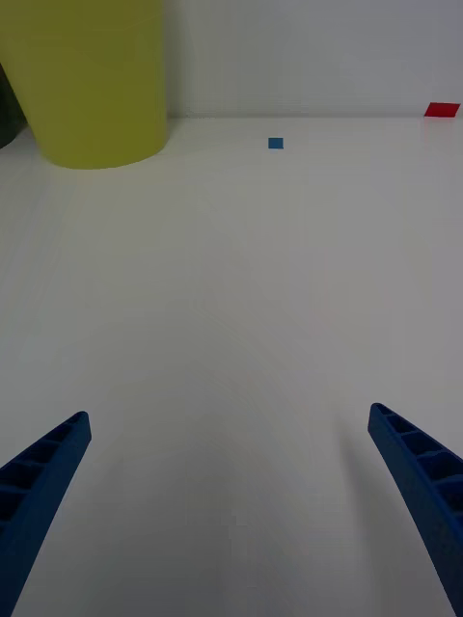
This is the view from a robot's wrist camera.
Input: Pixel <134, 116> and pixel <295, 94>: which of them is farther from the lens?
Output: My answer is pixel <295, 94>.
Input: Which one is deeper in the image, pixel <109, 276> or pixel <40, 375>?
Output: It's pixel <109, 276>.
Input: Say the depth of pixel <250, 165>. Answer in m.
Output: 0.43m or so.
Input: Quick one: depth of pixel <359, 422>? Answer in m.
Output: 0.20m.
